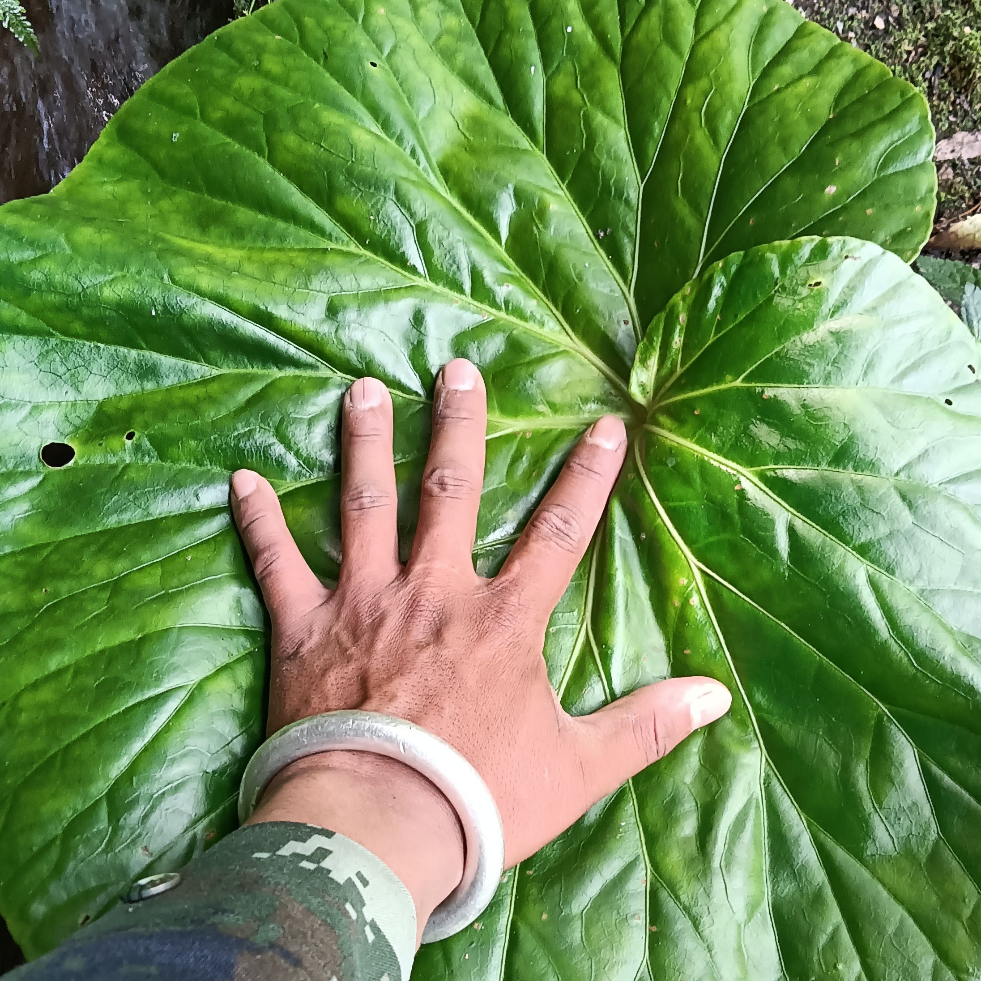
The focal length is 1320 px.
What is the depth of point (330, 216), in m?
0.494
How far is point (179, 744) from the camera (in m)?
0.460
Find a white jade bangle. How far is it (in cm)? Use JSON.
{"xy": [424, 763], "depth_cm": 39.5}
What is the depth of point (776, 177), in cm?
49.7
